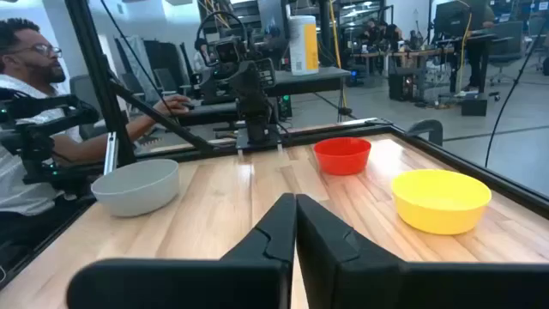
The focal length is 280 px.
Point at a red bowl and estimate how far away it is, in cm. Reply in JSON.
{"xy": [346, 147], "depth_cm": 61.3}
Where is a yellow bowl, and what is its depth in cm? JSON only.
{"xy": [443, 197], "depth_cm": 41.5}
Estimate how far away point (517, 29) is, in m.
3.518
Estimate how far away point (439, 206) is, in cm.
40.4
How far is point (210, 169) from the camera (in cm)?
67.8
